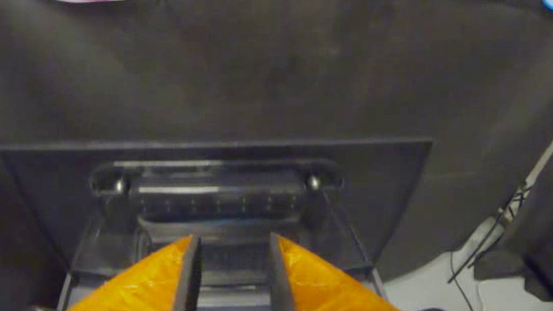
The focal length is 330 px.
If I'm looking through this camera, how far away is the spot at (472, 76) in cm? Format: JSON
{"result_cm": 44.9}
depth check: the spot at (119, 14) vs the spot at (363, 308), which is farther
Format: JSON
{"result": "spot at (119, 14)"}
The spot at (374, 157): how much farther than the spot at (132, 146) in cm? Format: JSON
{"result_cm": 3.5}
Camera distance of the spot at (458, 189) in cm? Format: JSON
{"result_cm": 66.2}
